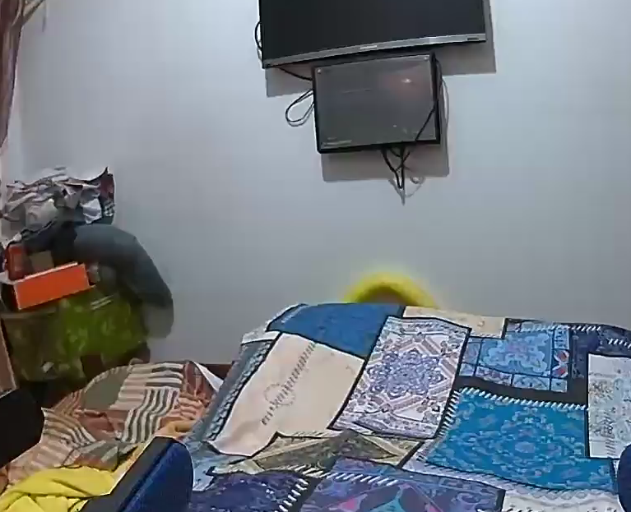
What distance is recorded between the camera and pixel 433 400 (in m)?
0.79

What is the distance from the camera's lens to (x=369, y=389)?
842 millimetres

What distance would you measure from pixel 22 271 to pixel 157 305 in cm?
58.2

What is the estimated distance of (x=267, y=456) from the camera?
0.68 meters

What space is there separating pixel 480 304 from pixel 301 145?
2.639ft

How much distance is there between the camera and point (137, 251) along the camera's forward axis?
5.992 feet

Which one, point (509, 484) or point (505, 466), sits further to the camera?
point (505, 466)

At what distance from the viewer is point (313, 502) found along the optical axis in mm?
487

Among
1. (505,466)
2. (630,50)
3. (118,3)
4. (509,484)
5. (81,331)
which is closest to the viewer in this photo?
(509,484)

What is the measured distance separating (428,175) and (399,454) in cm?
114.4

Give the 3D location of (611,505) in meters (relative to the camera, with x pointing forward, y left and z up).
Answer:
(0.404, -0.293, -0.251)

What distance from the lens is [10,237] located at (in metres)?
1.80

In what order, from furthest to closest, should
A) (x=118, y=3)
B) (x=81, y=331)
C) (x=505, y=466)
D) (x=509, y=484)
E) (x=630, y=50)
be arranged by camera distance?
1. (x=118, y=3)
2. (x=81, y=331)
3. (x=630, y=50)
4. (x=505, y=466)
5. (x=509, y=484)

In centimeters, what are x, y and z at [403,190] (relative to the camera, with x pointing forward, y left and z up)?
(162.1, -28.0, 21.5)

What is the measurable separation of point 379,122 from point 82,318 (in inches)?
47.65

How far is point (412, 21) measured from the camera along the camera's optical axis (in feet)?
4.71

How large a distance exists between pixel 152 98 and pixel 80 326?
893 millimetres

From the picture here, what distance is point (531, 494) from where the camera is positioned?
485 mm

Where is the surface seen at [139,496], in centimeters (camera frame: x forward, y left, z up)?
(9.5, 3.9, -4.9)

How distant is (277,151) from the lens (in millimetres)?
1737

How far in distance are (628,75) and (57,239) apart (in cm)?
197.9

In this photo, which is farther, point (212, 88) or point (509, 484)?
point (212, 88)
